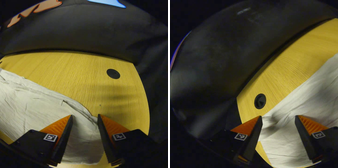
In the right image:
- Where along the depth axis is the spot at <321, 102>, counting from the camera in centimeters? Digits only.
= 8.4
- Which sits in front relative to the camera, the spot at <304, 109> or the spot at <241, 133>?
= spot at <241, 133>
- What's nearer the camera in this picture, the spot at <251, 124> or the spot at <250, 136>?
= spot at <250, 136>
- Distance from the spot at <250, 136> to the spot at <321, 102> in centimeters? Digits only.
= 12.7
